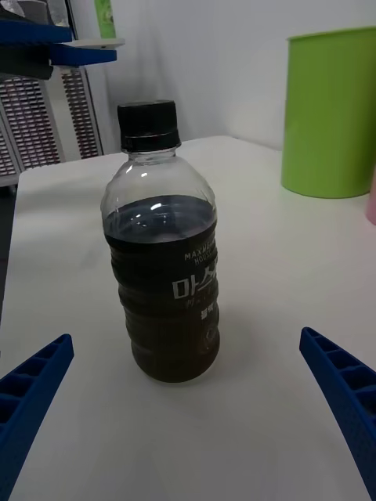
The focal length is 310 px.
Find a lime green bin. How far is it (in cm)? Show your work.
Position in the image: (330, 119)
Edge pixels: (329, 33), (329, 197)
Apparent size = 197 − 33 = 164 px
Real size ≈ 22.0 cm
Distance = focal length × real size / apparent size = 310 × 22.0 / 164 = 41.6 cm
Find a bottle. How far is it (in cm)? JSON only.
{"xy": [160, 225], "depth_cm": 15.8}
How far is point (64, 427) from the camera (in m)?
0.200
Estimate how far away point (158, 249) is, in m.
0.160
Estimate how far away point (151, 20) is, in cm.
124.5
